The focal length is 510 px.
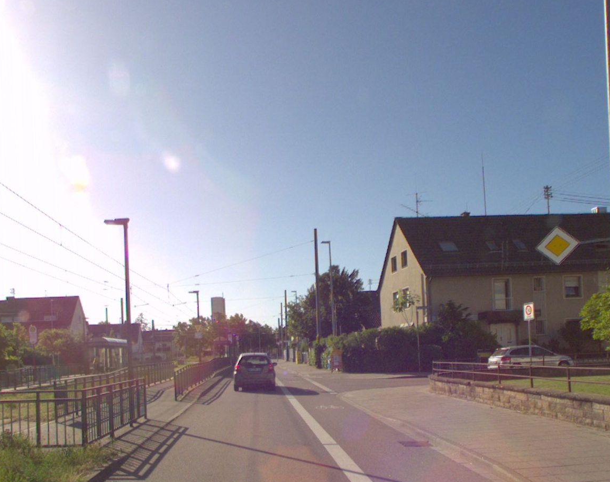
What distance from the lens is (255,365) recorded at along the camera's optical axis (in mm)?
19018

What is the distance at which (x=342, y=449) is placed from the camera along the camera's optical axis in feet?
24.9

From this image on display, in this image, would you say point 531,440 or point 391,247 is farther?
point 391,247

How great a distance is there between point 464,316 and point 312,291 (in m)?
19.2

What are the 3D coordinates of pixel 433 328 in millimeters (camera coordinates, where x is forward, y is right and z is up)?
(31626, 7668, -5340)

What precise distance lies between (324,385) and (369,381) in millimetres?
3511

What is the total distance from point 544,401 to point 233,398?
965cm

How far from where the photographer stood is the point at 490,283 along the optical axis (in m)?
34.3

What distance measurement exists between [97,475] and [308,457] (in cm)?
298

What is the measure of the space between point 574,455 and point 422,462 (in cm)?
185

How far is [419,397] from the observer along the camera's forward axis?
14.7 meters

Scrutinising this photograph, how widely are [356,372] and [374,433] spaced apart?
71.6 feet

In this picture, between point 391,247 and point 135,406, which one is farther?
point 391,247

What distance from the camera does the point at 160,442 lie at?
819cm

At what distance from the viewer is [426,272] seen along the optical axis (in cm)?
3340

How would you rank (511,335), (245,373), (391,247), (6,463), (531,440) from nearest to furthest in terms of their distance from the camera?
1. (6,463)
2. (531,440)
3. (245,373)
4. (511,335)
5. (391,247)

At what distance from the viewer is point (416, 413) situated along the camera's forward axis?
1152 cm

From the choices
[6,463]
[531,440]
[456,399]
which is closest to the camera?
[6,463]

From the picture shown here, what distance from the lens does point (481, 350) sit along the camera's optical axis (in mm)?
31255

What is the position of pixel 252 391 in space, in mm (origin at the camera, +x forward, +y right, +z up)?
(19198, -2057, -5768)

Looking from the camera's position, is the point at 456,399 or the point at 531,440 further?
the point at 456,399

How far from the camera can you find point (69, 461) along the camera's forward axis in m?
6.05

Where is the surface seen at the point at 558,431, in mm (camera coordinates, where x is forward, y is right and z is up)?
(8098, 3950, -2969)
